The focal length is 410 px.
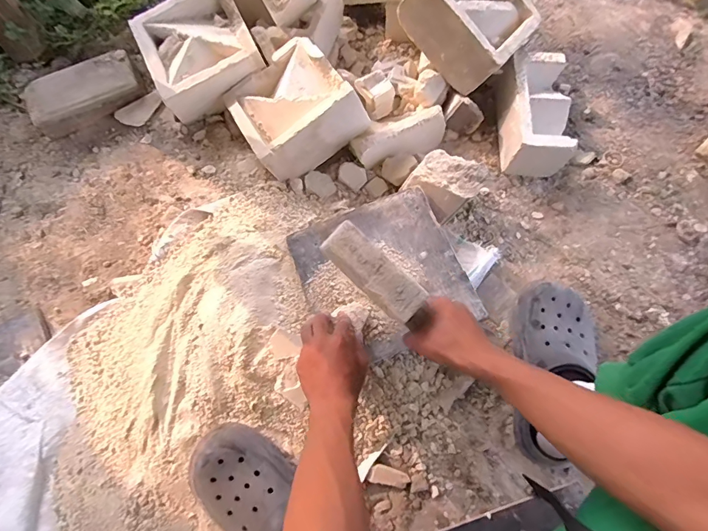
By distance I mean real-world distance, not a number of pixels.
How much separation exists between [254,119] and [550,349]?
2.071ft

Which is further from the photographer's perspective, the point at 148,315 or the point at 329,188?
the point at 329,188

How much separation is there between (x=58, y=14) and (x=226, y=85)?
1.374 feet

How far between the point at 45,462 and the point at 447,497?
1.972 feet

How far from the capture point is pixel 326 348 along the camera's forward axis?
52.3cm

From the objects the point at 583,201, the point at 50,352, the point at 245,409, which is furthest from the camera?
the point at 583,201

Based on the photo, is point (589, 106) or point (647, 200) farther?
point (589, 106)

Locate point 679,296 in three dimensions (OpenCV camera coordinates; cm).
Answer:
(54.3, 5.2, 68.9)

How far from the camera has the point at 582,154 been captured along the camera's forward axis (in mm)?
775

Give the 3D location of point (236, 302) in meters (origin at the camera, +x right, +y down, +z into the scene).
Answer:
(-0.179, 0.056, 0.633)

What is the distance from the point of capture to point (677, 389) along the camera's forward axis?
394 millimetres

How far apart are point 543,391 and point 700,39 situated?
1.004 m

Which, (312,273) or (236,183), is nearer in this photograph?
(312,273)

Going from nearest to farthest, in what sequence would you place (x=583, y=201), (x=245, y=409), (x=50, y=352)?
(x=245, y=409)
(x=50, y=352)
(x=583, y=201)

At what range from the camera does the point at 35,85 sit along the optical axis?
80.0 centimetres

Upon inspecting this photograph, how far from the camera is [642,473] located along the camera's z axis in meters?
0.315

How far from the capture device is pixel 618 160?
2.524ft

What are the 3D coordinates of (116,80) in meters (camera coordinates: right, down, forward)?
(-0.460, -0.359, 0.803)

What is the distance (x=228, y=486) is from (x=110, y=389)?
0.252m

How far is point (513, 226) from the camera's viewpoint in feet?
2.472

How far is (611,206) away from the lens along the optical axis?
75.2cm

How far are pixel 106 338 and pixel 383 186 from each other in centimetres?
53.4

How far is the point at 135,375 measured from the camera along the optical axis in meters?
0.615
